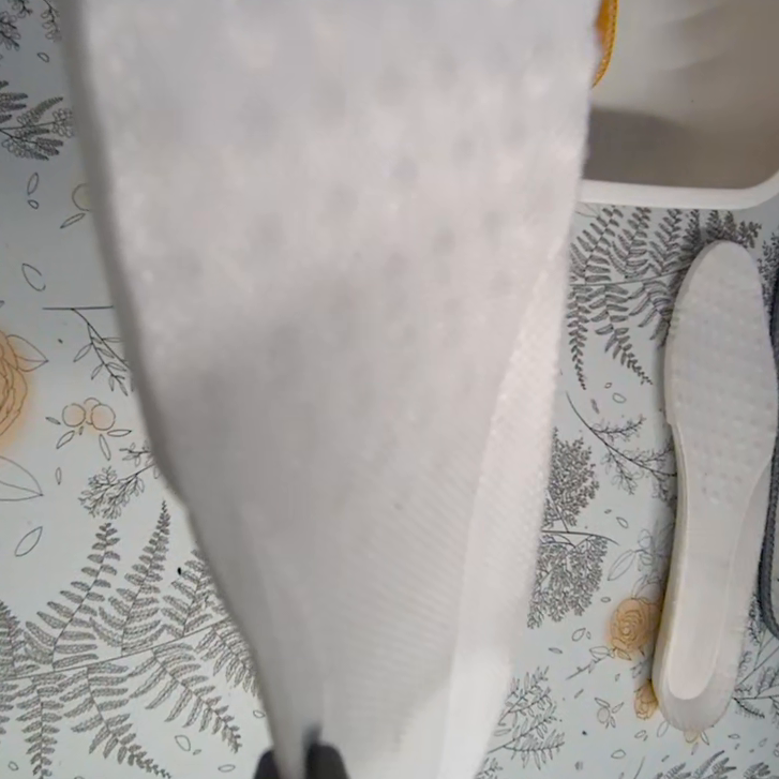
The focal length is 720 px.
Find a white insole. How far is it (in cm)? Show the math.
Position in the image: (718, 366)
Opposite edges: (708, 725), (725, 242)
Apparent size = √((725 − 708)² + (725 − 242)²) = 483 px
Actual size ≈ 24.2 cm
Depth = focal length × actual size ÷ apparent size = 720 × 24.2 ÷ 483 = 36.1 cm
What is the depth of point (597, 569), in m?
0.364
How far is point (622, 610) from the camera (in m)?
0.371
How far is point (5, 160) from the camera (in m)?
0.261
